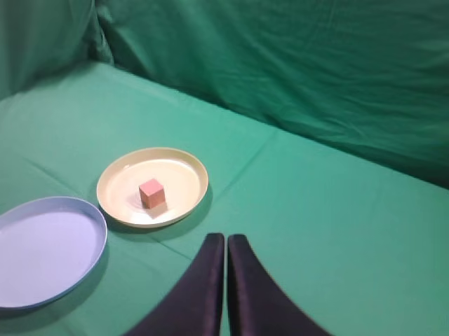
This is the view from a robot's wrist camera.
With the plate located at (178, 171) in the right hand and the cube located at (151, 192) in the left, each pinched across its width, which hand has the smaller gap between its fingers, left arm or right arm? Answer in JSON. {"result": "left arm"}
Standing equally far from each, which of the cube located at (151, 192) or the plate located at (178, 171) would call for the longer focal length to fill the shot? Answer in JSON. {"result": "the cube"}
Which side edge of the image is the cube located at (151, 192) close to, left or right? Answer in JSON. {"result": "left"}
